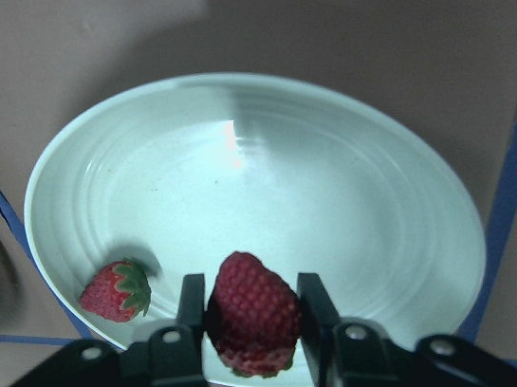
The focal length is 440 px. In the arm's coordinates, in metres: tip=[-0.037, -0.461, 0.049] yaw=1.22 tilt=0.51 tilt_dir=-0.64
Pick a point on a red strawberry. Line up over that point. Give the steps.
Red strawberry: pixel (254, 316)
Spot straight below the gripper: (252, 297)
Error right in the picture ~ 0.003 m
Error up in the picture ~ 0.024 m (as if seen from straight overhead; perspective puts the point's pixel below the landing spot)
Picture right, in the arm's axes = (cos(yaw), sin(yaw)) = (cos(1.22), sin(1.22)) = (0.344, 0.939)
Picture up, in the arm's axes = (-sin(yaw), cos(yaw)) = (-0.939, 0.344)
Move = error right * picture right + error up * picture up = 0.003 * (0.344, 0.939) + 0.024 * (-0.939, 0.344) = (-0.022, 0.011) m
Target = tip + move = (-0.037, -0.461) + (-0.022, 0.011) = (-0.059, -0.450) m
Length of the move = sqrt((-0.022)**2 + 0.011**2) = 0.025 m
Lined up before moving (within 0.02 m)? 0.025 >= 0.02, so no
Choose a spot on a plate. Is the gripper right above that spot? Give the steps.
Plate: pixel (187, 171)
Spot straight below the gripper: (252, 297)
Error right in the picture ~ -0.033 m
Error up in the picture ~ 0.019 m
Picture right, in the arm's axes = (cos(yaw), sin(yaw)) = (cos(1.22), sin(1.22)) = (0.344, 0.939)
Picture up, in the arm's axes = (-sin(yaw), cos(yaw)) = (-0.939, 0.344)
Move = error right * picture right + error up * picture up = -0.033 * (0.344, 0.939) + 0.019 * (-0.939, 0.344) = (-0.029, -0.024) m
Target = tip + move = (-0.037, -0.461) + (-0.029, -0.024) = (-0.066, -0.485) m
Length of the move = sqrt((-0.029)**2 + (-0.024)**2) = 0.038 m
Lined up (within 0.02 m)? 0.038 >= 0.02, so no
